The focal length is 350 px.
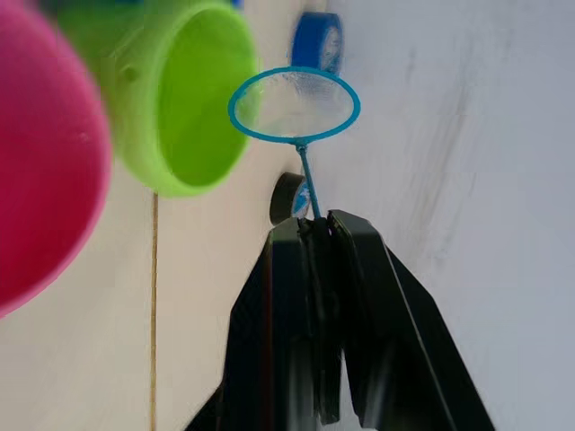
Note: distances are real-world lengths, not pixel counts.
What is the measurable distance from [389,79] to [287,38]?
22.8 centimetres

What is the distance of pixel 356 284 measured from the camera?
0.209ft

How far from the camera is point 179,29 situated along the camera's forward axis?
0.566 feet

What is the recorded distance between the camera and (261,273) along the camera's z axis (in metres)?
0.070

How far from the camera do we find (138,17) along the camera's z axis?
17.2 cm

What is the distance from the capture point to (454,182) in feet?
2.029

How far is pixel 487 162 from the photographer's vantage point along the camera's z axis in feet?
1.883

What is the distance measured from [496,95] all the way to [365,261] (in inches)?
23.57

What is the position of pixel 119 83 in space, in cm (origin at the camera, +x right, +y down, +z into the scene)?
(-8.1, -6.2, 16.8)

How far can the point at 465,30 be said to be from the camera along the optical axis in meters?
0.552

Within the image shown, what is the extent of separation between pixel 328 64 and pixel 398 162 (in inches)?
8.95

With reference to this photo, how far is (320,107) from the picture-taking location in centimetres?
20.4

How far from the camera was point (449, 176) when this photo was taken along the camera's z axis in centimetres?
62.0

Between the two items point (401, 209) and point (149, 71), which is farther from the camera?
point (401, 209)

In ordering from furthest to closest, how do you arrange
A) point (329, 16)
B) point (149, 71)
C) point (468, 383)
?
1. point (329, 16)
2. point (149, 71)
3. point (468, 383)

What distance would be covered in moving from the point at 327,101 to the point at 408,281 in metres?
0.156

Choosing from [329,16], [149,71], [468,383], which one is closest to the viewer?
[468,383]

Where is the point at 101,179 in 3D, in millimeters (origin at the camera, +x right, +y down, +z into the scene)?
(-81, -15, 153)

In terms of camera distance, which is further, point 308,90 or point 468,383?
point 308,90

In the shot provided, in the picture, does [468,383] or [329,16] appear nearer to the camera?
[468,383]

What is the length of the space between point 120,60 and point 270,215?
0.371 meters

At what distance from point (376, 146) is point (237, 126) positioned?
0.500 meters

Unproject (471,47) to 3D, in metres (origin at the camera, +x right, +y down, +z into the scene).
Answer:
(0.294, -0.265, 0.555)
